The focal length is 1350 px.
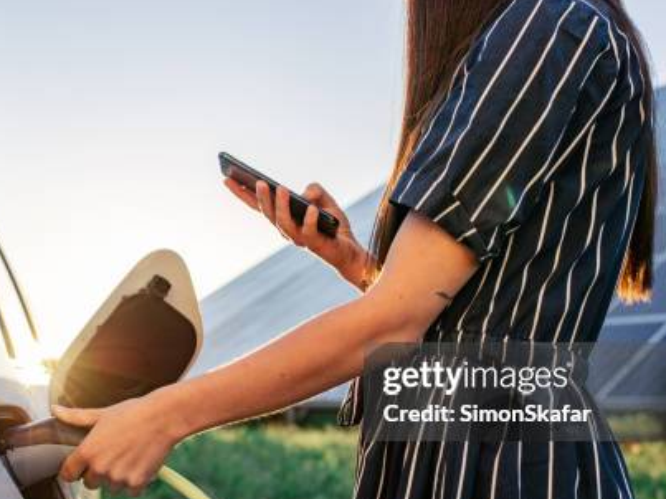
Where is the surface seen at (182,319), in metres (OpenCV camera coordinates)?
(-0.15, 0.07, 1.37)

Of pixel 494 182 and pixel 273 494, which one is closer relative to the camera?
pixel 494 182

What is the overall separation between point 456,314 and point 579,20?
31cm

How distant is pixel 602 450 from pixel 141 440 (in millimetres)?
457

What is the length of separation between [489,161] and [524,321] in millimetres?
166

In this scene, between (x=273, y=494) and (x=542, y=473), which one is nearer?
(x=542, y=473)

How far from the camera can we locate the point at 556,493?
4.23 ft

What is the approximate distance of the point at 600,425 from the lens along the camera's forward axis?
1.37m

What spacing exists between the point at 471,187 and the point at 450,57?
218mm

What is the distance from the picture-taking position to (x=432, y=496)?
4.28 feet

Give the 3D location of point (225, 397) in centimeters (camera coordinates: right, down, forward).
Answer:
(-10, 14, 130)

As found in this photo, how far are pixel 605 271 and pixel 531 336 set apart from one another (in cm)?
12

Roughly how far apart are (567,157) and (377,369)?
0.28 meters

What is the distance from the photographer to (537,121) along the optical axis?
129 centimetres

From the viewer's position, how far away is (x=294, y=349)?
1284mm

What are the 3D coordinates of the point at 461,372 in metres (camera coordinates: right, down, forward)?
(0.13, 0.12, 1.33)

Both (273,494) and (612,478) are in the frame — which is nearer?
(612,478)

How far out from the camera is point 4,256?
7.82 ft

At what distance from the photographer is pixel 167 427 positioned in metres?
1.30

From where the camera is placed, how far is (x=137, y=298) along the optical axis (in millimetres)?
1331

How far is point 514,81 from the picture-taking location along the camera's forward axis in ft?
4.24
